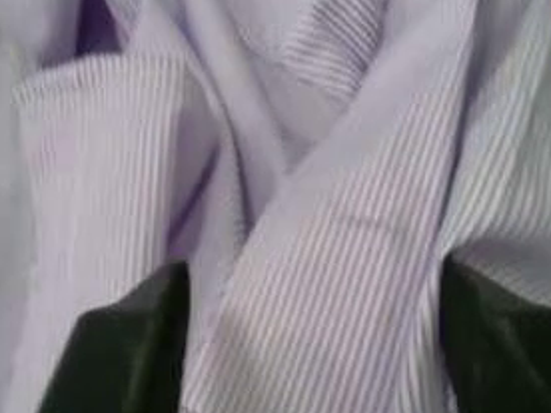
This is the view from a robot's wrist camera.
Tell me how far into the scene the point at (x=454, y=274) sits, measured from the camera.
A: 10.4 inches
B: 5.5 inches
B

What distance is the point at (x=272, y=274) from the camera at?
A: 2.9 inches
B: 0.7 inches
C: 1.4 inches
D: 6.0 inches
D

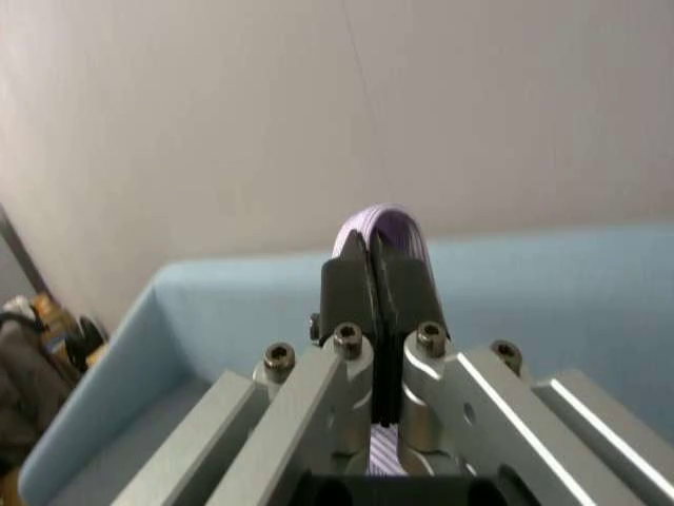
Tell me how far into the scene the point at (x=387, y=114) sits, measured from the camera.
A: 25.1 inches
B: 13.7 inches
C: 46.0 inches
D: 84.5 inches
A

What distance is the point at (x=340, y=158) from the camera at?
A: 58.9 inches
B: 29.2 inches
B

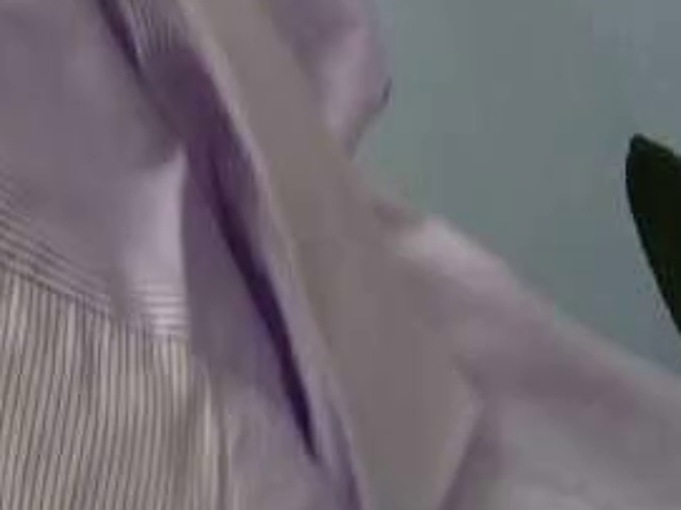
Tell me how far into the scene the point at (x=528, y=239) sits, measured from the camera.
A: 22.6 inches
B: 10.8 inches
A

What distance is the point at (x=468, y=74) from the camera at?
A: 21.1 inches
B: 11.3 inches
A

